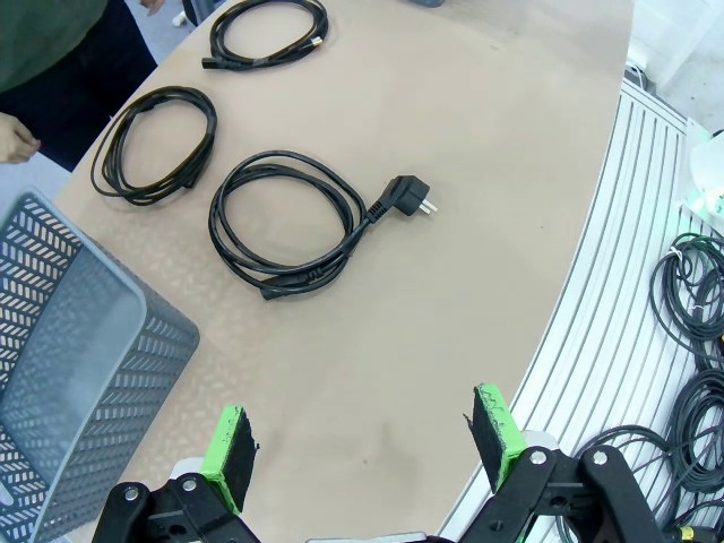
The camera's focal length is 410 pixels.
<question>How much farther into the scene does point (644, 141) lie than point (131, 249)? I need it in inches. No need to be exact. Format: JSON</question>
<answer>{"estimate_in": 8}</answer>
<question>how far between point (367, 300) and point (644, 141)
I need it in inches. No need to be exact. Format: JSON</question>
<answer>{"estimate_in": 25}</answer>
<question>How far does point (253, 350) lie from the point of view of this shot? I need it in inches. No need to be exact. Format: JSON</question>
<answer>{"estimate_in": 15}</answer>
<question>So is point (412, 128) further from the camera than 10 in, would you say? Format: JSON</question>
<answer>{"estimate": true}</answer>
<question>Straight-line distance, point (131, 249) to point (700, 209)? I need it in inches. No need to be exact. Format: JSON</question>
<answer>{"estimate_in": 35}</answer>
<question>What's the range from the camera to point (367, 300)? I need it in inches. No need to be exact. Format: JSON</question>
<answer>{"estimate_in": 16}</answer>
